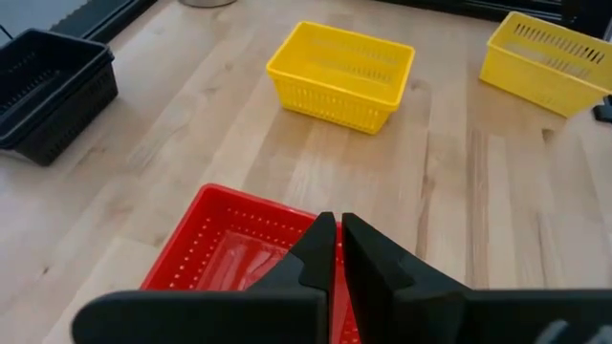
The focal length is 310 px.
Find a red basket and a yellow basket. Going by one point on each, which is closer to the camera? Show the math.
Red basket: pixel (239, 230), depth: about 28.2 cm
Yellow basket: pixel (338, 70), depth: about 42.5 cm
Comparison: 28.2 < 42.5
Answer: red basket
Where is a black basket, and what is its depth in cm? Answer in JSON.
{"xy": [41, 87], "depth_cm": 38.7}
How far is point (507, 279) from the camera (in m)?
0.284
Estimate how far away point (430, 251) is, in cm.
29.7
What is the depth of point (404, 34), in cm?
50.7
